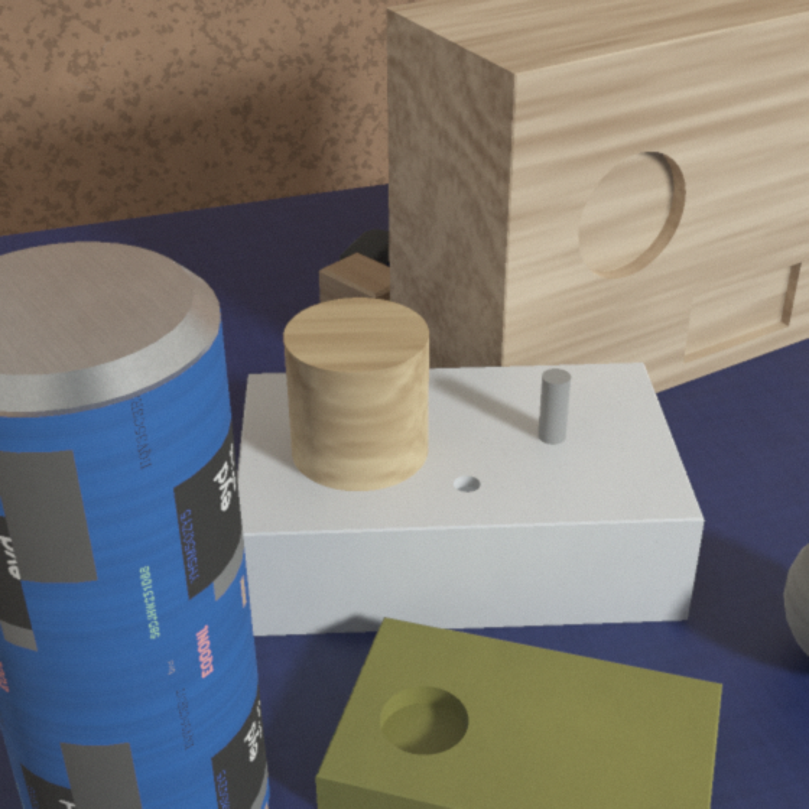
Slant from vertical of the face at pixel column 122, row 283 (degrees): 90 deg
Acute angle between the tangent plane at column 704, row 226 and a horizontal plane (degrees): 90 deg
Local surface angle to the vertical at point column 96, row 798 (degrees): 0 deg
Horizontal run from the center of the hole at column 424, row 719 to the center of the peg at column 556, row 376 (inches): 4 in
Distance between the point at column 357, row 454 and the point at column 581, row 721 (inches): 3 in
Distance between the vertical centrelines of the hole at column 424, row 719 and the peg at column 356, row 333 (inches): 3 in
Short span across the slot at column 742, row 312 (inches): 1 in
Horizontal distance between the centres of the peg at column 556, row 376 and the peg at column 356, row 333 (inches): 2 in
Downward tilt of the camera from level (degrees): 34 deg
